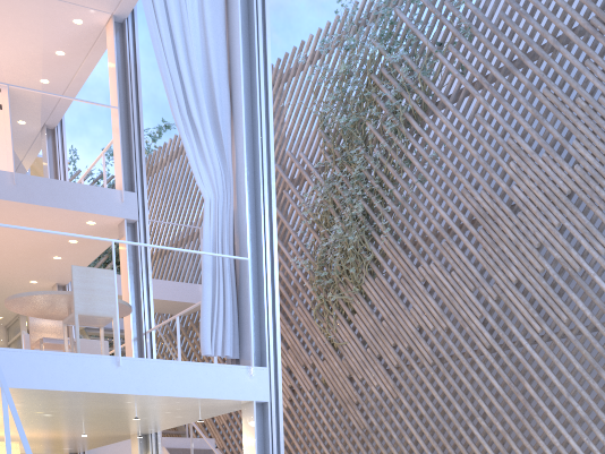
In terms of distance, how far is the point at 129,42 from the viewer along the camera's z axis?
7.06 meters

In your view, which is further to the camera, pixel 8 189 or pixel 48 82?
pixel 48 82

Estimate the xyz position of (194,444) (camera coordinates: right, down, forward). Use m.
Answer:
(-1.01, 1.79, 8.62)

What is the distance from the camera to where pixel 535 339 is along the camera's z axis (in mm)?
5690

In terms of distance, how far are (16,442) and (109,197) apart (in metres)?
1.64

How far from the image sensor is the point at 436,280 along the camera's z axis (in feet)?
21.4

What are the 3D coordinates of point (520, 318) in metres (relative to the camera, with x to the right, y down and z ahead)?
(1.28, 0.47, 5.82)

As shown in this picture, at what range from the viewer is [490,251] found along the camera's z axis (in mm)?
6138

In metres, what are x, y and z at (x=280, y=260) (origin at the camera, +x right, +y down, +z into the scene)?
(-0.18, 0.25, 8.13)

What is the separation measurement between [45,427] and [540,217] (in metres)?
3.17

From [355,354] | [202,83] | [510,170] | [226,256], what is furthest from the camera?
[355,354]

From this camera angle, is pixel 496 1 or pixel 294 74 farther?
pixel 294 74

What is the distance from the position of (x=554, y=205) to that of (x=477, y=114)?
0.89 m

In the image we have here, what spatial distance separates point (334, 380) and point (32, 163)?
363 cm

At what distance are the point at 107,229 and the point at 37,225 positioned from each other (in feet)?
1.42

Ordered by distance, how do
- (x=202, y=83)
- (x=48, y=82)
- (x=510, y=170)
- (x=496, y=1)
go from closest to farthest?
(x=202, y=83) → (x=510, y=170) → (x=496, y=1) → (x=48, y=82)

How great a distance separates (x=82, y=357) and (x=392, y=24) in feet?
12.3

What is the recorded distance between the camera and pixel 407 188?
6910 mm

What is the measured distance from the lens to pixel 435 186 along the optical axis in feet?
21.9

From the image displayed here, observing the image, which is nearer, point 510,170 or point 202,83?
point 202,83

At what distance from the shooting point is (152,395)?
4.55 meters

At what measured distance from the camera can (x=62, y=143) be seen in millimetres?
8677

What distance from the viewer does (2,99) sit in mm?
7974
